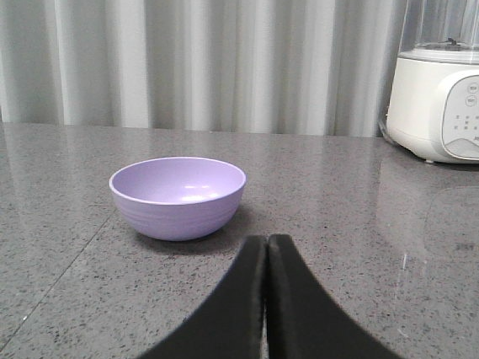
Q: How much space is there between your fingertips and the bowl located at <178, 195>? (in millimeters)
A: 372 mm
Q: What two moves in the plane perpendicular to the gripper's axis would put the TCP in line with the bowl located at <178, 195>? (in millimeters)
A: left by 100 mm, down by 138 mm
